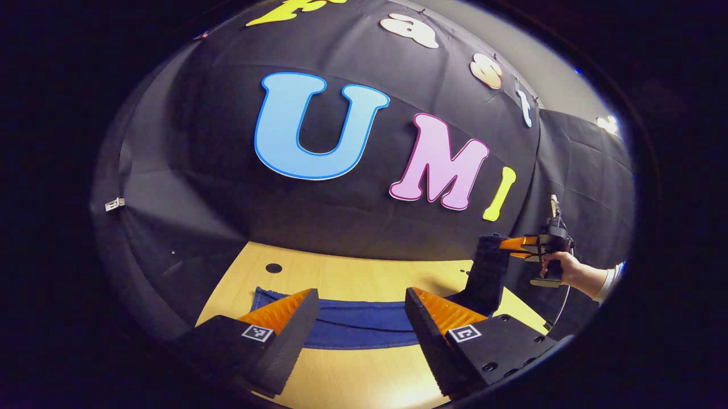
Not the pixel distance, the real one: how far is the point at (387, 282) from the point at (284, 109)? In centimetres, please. 67 cm
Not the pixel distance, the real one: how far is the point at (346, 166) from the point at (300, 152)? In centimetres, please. 13 cm
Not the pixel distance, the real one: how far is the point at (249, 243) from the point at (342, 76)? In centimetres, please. 70 cm
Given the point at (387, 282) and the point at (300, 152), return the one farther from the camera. The point at (387, 282)
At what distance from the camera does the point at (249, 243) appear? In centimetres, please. 58 cm
